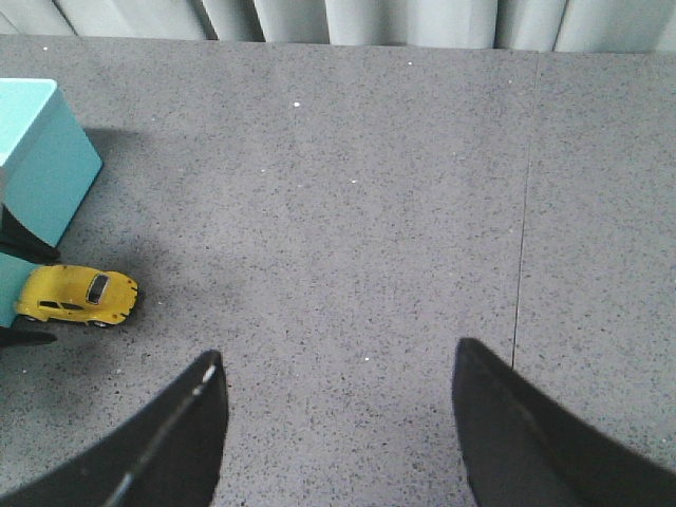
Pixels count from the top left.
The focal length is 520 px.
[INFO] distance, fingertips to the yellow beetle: 38.7cm.
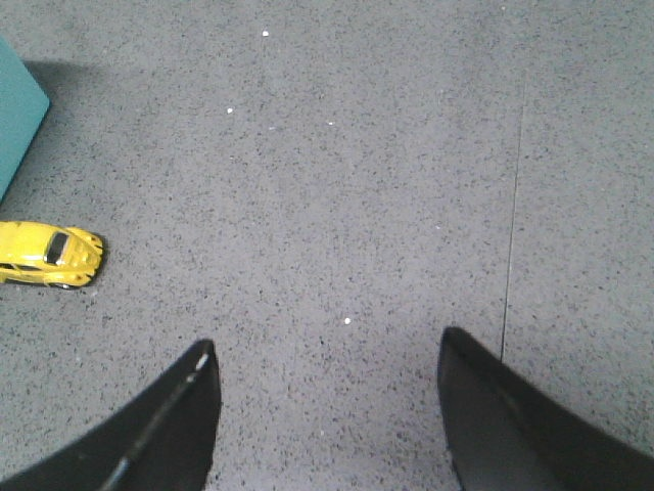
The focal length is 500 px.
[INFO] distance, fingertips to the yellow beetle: 33.2cm.
